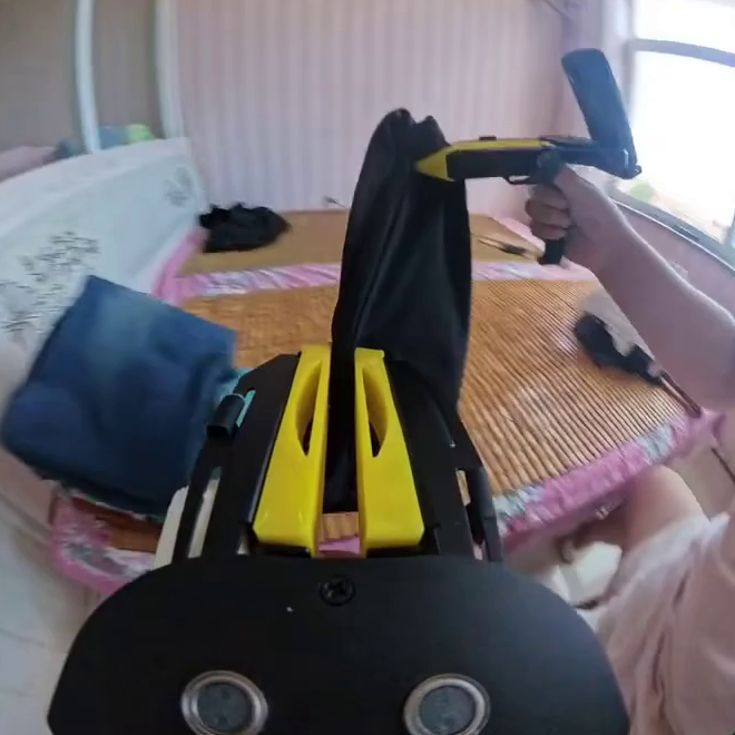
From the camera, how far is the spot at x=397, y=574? I'd estimate 5.1 centimetres.
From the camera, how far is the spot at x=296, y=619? I'd estimate 4.3 centimetres.
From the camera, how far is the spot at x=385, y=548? I'd estimate 6.4 centimetres.
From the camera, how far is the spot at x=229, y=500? I'd estimate 6.6 centimetres.
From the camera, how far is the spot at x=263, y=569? I'd estimate 5.0 centimetres.
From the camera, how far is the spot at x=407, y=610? I'd estimate 4.6 centimetres.
